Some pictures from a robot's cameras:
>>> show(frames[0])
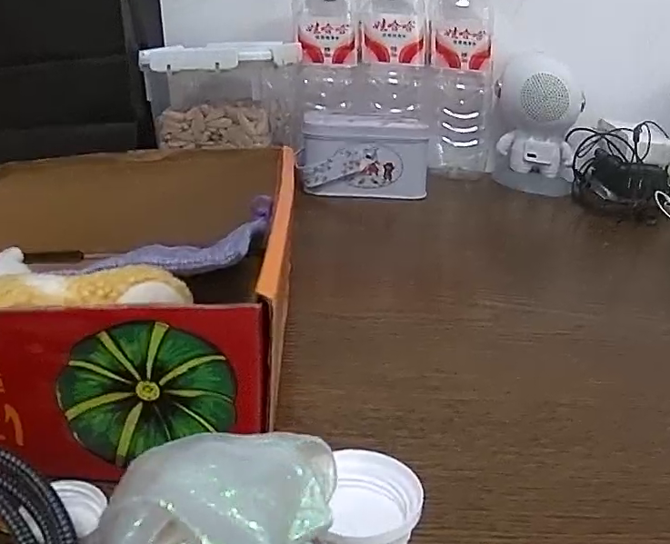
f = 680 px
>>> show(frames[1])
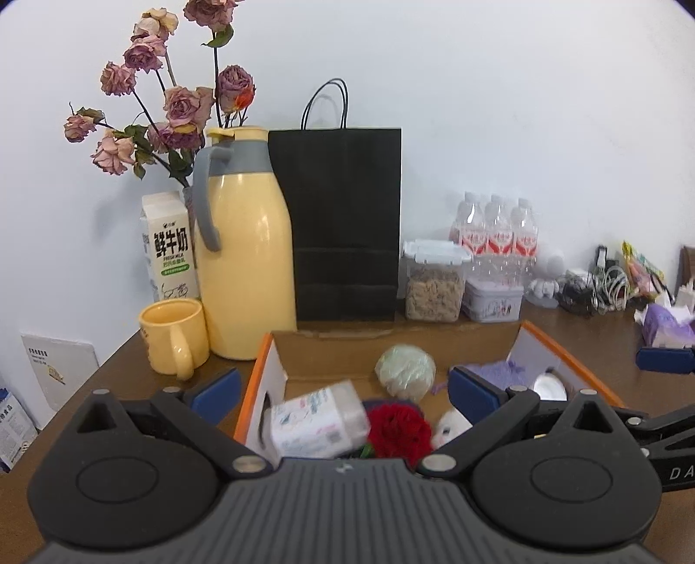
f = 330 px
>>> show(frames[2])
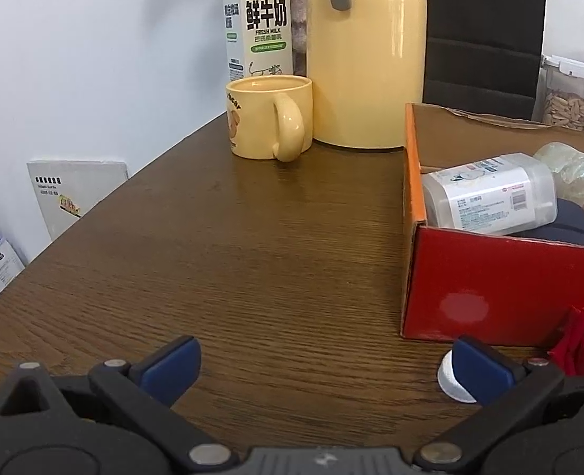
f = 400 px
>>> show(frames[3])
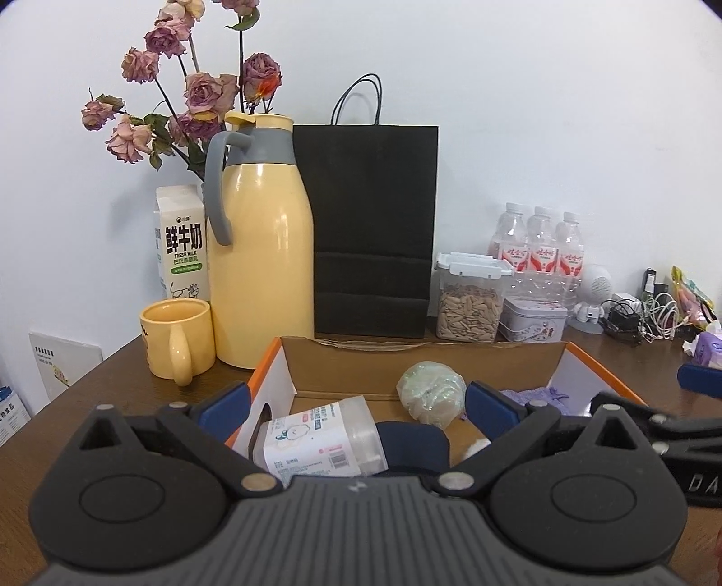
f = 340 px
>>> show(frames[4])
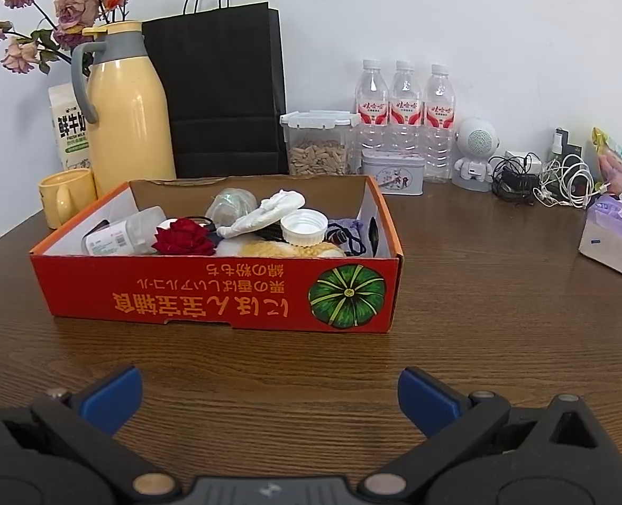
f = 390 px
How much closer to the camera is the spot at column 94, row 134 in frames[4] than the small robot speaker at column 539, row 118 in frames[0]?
0.094 m
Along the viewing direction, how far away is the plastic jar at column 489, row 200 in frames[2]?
0.214 m
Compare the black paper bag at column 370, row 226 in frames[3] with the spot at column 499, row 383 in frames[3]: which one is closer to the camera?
the spot at column 499, row 383 in frames[3]
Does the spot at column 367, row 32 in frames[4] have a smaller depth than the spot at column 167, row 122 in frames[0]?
no
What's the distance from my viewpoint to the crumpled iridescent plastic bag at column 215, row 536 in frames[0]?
0.119 m
